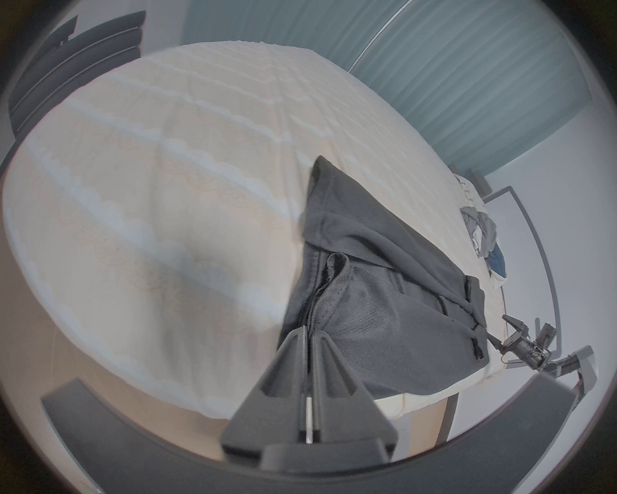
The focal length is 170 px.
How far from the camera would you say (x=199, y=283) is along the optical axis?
8.6 cm

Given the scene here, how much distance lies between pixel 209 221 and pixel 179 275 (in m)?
0.040

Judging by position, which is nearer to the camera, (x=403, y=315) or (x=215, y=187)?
(x=215, y=187)

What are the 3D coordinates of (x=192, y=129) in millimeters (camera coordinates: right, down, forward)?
(-108, -110, 117)

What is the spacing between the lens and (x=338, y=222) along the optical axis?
0.437 ft

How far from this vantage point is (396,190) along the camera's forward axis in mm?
261

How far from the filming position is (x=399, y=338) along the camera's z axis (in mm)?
138

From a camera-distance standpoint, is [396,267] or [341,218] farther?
[396,267]

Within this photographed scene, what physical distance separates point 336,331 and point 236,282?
7.6 centimetres

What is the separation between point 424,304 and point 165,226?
0.272m

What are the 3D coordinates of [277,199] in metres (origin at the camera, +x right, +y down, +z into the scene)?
(-0.025, -0.039, 0.134)

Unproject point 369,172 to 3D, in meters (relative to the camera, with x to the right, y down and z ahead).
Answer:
(0.094, -0.114, 0.234)

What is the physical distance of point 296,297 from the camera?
0.364ft

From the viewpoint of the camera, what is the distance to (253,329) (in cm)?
9.2

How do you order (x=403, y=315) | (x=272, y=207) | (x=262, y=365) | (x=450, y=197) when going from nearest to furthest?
(x=262, y=365) → (x=272, y=207) → (x=403, y=315) → (x=450, y=197)

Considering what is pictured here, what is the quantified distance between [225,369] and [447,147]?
76.50 inches

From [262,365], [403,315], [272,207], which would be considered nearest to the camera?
[262,365]

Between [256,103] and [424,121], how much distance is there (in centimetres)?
155.3

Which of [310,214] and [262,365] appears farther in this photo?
[310,214]

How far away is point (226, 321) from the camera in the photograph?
3.40 inches

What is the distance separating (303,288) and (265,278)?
0.028 meters

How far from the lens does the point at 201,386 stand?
6.6 centimetres

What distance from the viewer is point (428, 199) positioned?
34.8 cm
